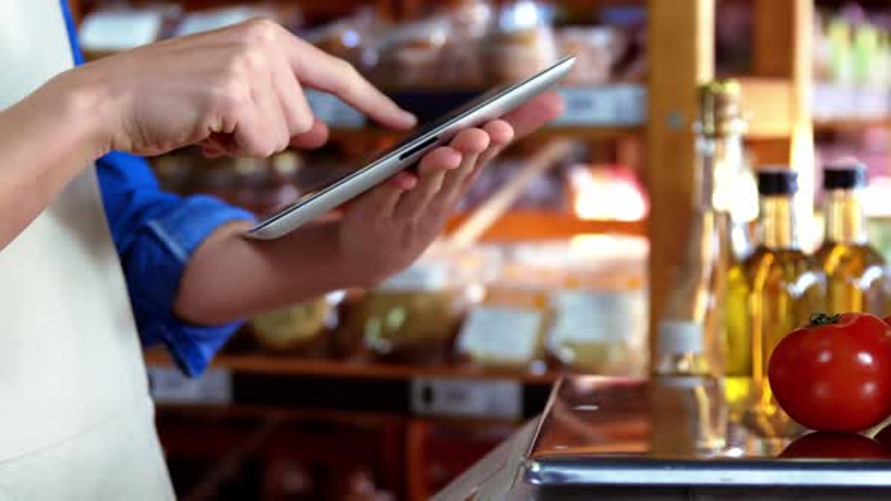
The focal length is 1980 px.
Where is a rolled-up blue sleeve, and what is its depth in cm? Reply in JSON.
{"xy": [162, 254], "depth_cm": 132.1}
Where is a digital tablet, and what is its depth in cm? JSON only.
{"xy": [406, 151], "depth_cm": 110.3}
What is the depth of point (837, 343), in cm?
105.0
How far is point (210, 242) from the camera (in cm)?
133.3
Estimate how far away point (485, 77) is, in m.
1.843
